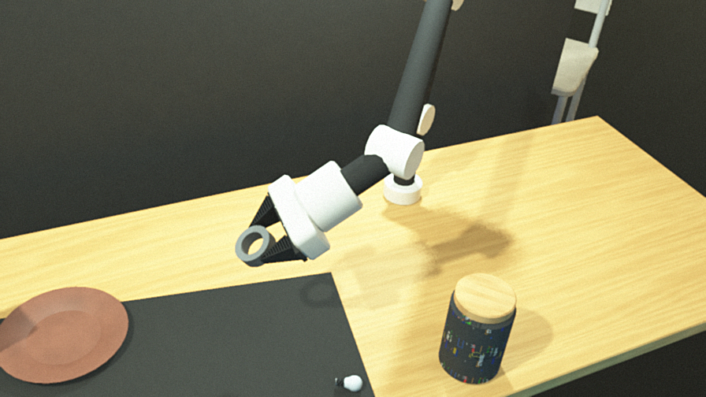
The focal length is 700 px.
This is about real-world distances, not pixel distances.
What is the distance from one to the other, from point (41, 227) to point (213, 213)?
0.378 metres

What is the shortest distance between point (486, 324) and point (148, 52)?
74.9 centimetres

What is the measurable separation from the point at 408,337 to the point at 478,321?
6.36 inches

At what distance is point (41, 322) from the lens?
0.988m

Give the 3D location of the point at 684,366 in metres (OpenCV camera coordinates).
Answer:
(0.953, 0.484, 2.020)

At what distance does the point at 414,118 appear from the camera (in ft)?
2.952

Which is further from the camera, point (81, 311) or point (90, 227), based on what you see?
point (90, 227)

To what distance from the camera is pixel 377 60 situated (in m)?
1.441

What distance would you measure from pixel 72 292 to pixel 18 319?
0.079m

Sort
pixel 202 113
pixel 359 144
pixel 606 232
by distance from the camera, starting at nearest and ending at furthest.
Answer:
1. pixel 606 232
2. pixel 202 113
3. pixel 359 144

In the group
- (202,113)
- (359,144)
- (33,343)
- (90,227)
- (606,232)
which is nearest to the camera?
(33,343)

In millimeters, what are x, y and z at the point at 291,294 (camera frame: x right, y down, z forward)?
(-93, 147, 1068)

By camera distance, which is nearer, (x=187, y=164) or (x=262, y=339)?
(x=262, y=339)

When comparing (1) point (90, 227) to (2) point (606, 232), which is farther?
(2) point (606, 232)

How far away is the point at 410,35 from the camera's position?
4.720 feet

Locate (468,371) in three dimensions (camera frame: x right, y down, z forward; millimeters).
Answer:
(155, 232, 941)

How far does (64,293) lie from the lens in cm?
102.2

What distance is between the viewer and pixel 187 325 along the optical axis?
1.007 m

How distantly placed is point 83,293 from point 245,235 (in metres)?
0.297

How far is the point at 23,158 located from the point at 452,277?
778 millimetres

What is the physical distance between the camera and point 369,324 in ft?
3.396

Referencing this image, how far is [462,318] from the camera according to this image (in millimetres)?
898

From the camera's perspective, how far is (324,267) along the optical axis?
3.691 feet
